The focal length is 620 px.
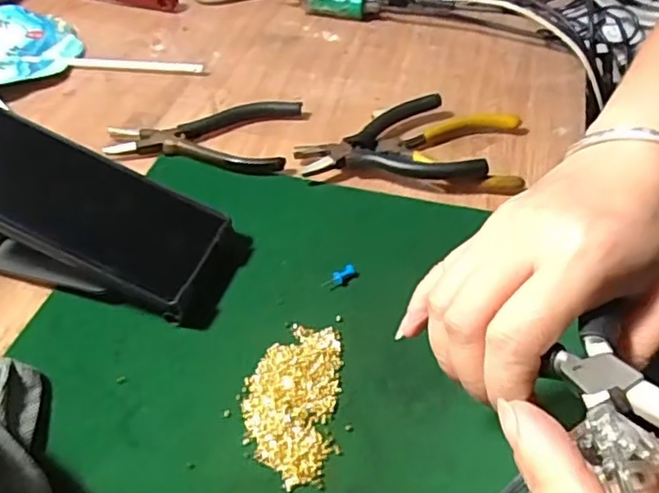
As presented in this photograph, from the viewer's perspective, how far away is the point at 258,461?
30.0cm

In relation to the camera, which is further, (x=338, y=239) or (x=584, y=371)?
(x=338, y=239)

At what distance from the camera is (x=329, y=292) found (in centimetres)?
36.9

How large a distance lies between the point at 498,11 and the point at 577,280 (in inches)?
17.88

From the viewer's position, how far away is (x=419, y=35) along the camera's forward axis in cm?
58.7

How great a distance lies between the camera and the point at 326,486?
292 millimetres

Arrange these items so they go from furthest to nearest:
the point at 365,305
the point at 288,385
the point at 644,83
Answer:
the point at 365,305 > the point at 288,385 > the point at 644,83

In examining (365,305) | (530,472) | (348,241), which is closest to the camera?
(530,472)

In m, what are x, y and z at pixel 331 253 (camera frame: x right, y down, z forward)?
(0.002, 0.004, 0.392)

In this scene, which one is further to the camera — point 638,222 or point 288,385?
point 288,385

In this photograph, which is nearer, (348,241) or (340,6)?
(348,241)

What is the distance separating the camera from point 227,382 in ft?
1.08

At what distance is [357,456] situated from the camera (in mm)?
301

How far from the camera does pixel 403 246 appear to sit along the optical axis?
1.285ft

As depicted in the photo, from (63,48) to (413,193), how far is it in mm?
359

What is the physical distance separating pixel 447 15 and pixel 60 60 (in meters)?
0.36

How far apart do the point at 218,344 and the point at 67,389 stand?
0.266 feet

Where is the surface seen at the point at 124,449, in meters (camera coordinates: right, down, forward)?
(-0.099, 0.098, 0.304)

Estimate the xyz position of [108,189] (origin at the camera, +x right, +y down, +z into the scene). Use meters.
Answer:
(-0.131, -0.034, 0.370)

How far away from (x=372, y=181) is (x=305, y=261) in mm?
88

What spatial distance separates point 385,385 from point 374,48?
350mm

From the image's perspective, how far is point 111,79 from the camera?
0.54 metres

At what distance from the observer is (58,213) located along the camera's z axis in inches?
13.84
